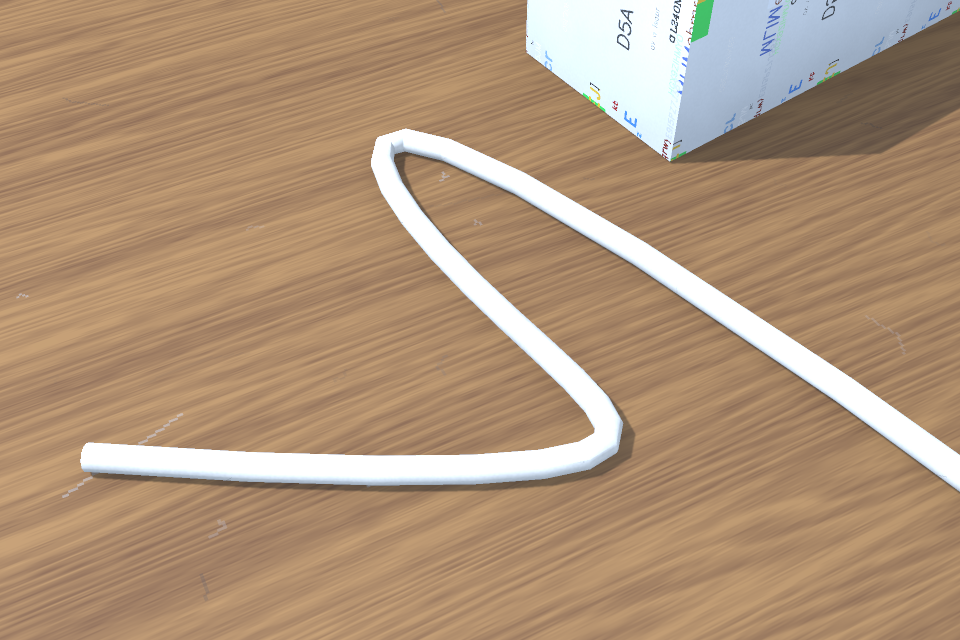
What's the distance from my viewpoint to pixel (511, 578) in centimetres? Answer in JSON.
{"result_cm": 21.5}
Tell me how far into the scene pixel (739, 40) sits, measured from the camera. Report lengths in centimetres. Answer in JSON.
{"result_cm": 28.4}
How much distance separates the camera from pixel (0, 80) in centimetres? Answer in JSON.
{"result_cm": 33.1}
Depth to pixel (511, 170), please. Report lengths in centimetres. Answer in JSON.
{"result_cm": 29.1}
At what distance from the camera does pixel (605, 235) appear in centimetres? Answer in JSON.
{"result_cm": 27.5}
Need the closer of pixel (840, 70) and pixel (383, 435) to the camera. Answer in JSON.
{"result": "pixel (383, 435)"}
